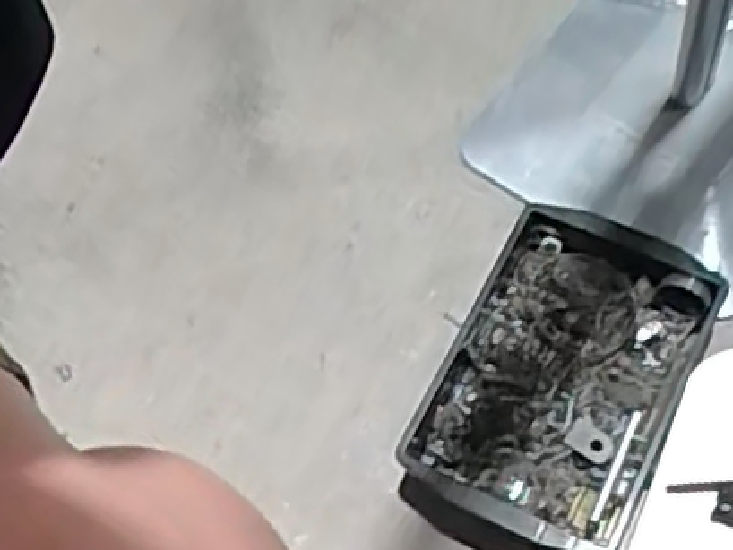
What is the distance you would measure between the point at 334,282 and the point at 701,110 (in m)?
0.356

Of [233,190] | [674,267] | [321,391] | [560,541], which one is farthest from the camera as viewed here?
[233,190]

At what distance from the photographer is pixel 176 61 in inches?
39.41

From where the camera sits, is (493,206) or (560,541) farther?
(493,206)

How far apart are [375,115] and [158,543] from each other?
716 millimetres

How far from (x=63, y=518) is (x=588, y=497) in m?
0.528

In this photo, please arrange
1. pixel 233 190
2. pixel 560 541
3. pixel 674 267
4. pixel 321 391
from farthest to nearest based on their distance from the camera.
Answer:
pixel 233 190 → pixel 321 391 → pixel 674 267 → pixel 560 541

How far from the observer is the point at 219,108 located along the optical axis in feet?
3.251

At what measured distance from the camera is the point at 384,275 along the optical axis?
919mm

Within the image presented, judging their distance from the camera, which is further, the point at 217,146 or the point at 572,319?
the point at 217,146

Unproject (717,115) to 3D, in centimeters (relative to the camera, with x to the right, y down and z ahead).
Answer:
(31.1, -14.2, 90.6)

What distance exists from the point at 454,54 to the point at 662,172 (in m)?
0.231

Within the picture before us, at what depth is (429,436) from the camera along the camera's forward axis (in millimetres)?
814

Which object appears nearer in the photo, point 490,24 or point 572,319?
point 572,319

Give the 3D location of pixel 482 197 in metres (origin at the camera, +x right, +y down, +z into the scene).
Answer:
(0.105, -0.070, 0.940)

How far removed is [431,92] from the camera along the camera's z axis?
3.274 ft

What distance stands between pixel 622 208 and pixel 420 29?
0.266 metres

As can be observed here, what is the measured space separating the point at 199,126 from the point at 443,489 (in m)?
0.426

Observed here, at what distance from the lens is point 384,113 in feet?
3.333

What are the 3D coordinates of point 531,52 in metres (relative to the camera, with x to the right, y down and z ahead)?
(0.152, -0.205, 0.962)

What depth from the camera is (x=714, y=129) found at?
0.911 meters

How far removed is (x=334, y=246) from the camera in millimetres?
937

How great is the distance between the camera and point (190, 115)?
3.261 ft
